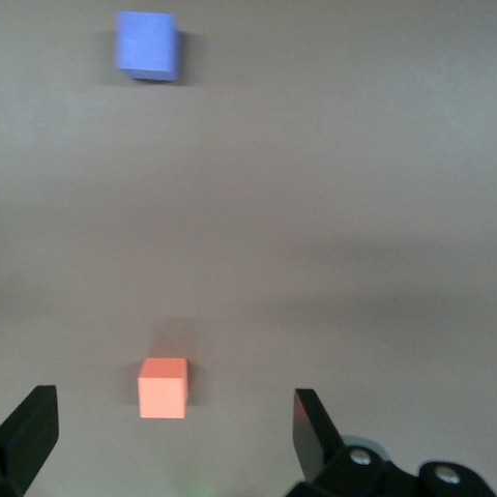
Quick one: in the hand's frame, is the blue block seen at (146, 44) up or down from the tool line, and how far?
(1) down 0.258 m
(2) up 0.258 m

2

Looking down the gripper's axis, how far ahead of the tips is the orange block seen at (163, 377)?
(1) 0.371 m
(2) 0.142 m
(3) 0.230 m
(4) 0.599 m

1

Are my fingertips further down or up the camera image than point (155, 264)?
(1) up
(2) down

2

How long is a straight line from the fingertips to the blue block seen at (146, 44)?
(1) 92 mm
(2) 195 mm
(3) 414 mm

3

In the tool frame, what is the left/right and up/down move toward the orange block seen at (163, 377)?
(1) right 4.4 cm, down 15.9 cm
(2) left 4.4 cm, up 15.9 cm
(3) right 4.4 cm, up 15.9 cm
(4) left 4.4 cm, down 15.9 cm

4

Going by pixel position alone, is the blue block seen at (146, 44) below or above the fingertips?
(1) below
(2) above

2

